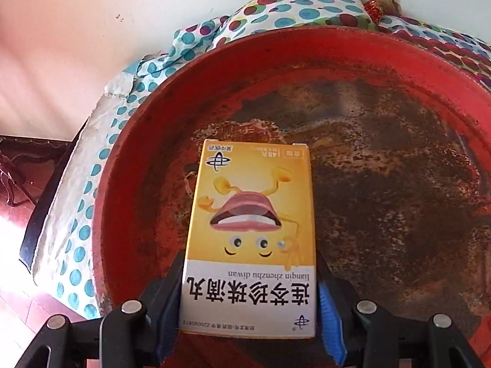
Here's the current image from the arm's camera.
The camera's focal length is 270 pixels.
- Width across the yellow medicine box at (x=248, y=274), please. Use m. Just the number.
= 0.049
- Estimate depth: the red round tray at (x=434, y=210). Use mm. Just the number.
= 147
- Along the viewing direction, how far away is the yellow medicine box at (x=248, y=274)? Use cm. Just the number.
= 9.3
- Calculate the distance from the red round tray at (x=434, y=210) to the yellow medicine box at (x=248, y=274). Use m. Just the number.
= 0.137
